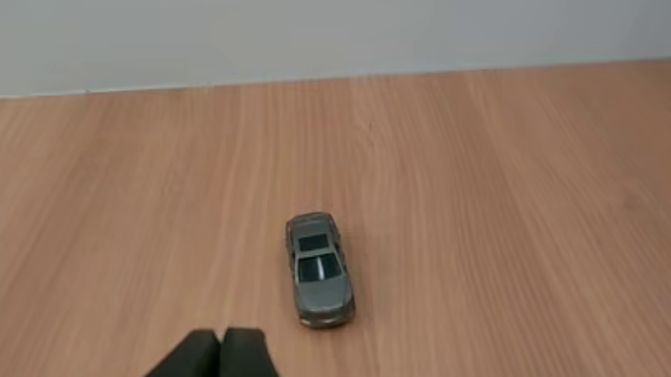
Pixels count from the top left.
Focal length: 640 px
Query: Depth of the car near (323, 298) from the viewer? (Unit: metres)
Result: 0.280
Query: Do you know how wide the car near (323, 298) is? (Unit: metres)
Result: 0.024
